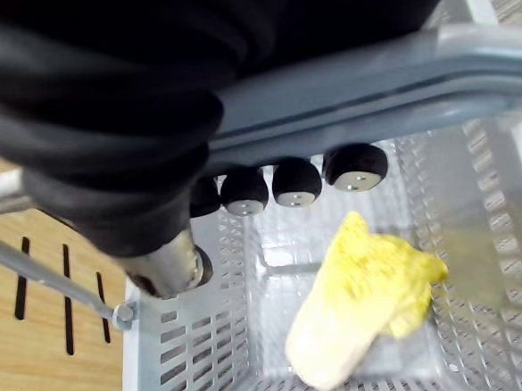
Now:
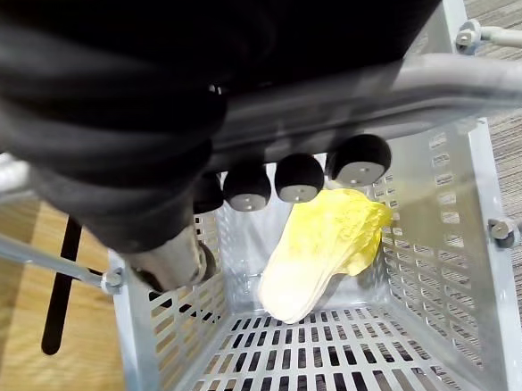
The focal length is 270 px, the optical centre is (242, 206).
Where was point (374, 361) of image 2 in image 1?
out of view
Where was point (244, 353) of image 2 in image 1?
out of view
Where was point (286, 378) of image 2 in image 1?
out of view
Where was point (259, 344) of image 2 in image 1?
out of view
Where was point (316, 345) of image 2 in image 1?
out of view
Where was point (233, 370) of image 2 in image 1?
out of view
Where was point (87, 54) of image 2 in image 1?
on the gripper
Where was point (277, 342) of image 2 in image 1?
out of view
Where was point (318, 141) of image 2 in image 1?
on the gripper
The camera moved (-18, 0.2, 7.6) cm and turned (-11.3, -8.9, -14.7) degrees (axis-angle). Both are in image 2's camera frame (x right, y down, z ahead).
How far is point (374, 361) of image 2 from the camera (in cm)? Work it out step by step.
In image 1: out of view, so can't triangulate
Depth ≈ 24.4 cm
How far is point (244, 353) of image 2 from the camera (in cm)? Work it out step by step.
In image 1: out of view, so can't triangulate
Depth ≈ 29.2 cm
